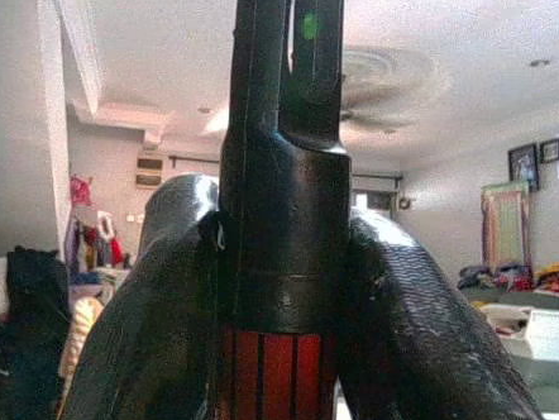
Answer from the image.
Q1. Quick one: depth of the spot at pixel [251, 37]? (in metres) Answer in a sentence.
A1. Measured from the camera, the spot at pixel [251, 37] is 0.078 m away.

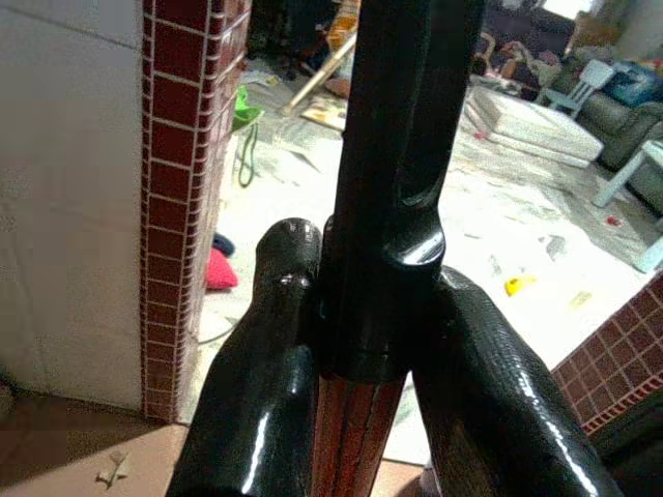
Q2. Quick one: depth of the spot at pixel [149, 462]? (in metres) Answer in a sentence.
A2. Measured from the camera, the spot at pixel [149, 462] is 0.806 m away.

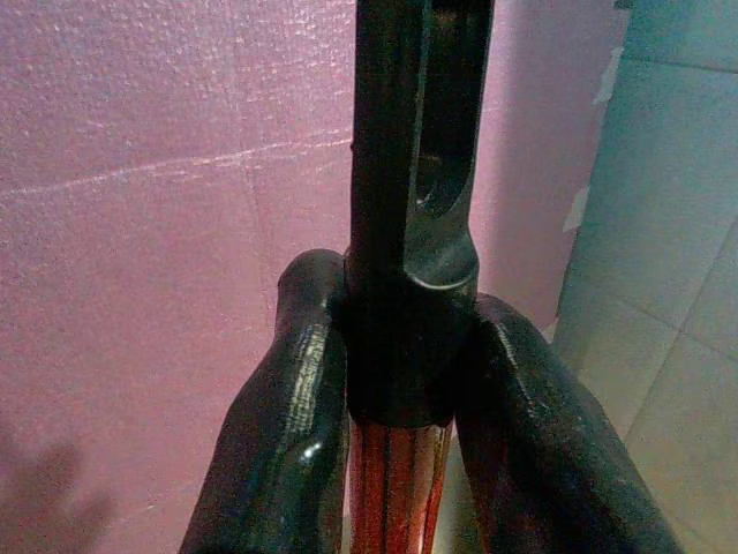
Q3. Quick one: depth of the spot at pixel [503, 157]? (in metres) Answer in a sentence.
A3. Measured from the camera, the spot at pixel [503, 157] is 0.294 m away.

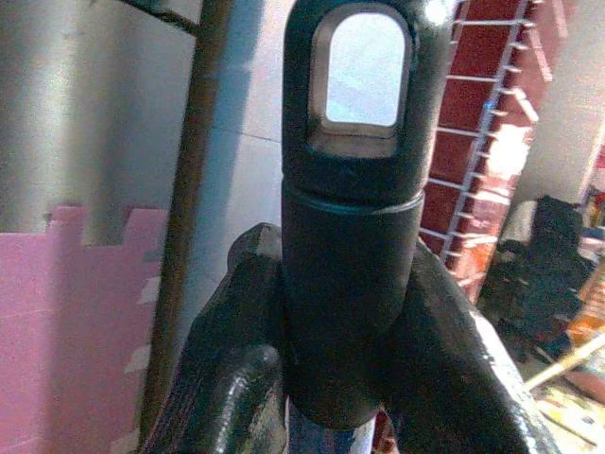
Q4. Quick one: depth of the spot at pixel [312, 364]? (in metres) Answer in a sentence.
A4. Measured from the camera, the spot at pixel [312, 364] is 0.069 m away.

